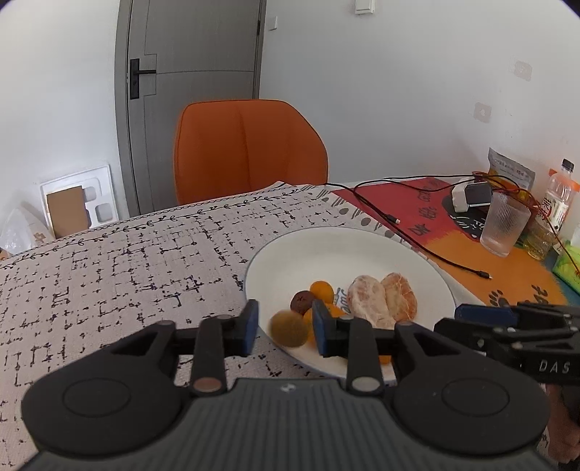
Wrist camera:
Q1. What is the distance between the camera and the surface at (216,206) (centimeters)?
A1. Roughly 42.1 centimeters.

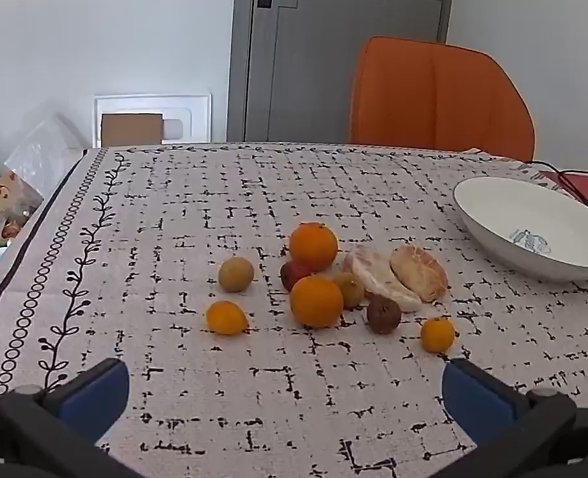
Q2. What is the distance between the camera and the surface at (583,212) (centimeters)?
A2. Roughly 49.9 centimeters.

